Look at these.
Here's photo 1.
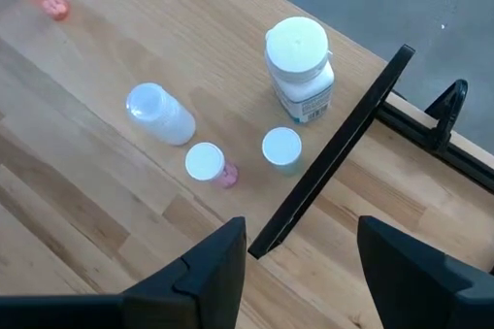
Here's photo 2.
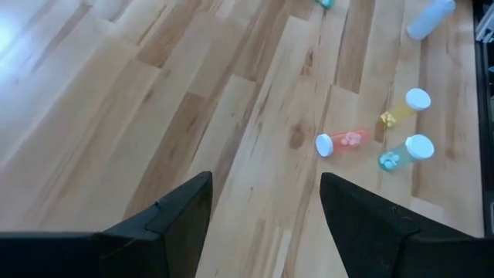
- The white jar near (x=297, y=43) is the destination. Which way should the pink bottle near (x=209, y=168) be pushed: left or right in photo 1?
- Right.
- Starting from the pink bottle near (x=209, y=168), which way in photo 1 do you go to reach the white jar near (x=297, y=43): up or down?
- Up.
